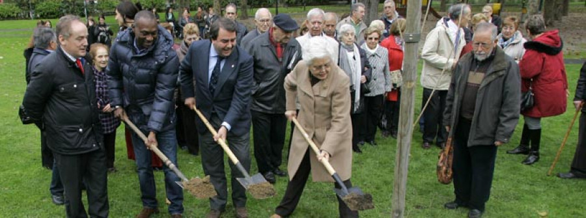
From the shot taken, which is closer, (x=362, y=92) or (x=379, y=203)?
(x=379, y=203)

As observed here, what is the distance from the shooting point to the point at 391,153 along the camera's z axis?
702 centimetres

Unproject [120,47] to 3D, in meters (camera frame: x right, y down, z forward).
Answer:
(-1.58, -0.56, 4.27)

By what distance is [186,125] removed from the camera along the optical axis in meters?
6.71

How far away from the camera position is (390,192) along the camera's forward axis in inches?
218

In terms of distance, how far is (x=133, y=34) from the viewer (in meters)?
4.25

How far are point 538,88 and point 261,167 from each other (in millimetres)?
3828

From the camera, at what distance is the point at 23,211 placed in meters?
4.92

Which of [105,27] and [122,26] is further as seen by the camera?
[105,27]

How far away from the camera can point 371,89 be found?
7.00 m

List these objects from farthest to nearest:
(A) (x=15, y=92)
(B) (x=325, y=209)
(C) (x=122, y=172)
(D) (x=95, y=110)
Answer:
(A) (x=15, y=92), (C) (x=122, y=172), (B) (x=325, y=209), (D) (x=95, y=110)

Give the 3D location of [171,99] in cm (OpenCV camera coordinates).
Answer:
(-113, -9, 438)

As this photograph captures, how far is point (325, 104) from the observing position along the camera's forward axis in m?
4.23

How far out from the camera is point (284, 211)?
4.79 metres

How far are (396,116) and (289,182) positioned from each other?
3.58 metres

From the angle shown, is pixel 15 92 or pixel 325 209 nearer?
pixel 325 209

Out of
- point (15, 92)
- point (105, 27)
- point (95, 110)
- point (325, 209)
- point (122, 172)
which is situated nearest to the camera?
point (95, 110)

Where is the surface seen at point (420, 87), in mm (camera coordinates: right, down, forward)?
(3109, -525, 11438)

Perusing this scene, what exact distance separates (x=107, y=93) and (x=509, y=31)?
224 inches

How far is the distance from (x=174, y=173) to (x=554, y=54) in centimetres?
497

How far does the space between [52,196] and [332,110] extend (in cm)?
327

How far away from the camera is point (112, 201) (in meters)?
5.24

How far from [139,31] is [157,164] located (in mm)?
2507
